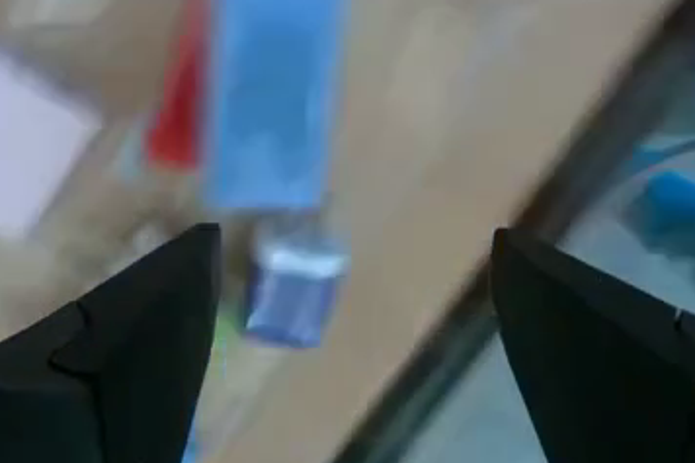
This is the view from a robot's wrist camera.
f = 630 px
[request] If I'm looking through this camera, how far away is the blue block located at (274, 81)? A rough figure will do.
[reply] It's 5 inches away.
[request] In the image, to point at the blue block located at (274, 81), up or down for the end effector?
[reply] Move the hand up.
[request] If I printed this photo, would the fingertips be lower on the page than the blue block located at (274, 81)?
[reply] Yes.
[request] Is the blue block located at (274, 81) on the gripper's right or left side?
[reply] Left!
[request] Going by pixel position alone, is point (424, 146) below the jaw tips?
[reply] No.
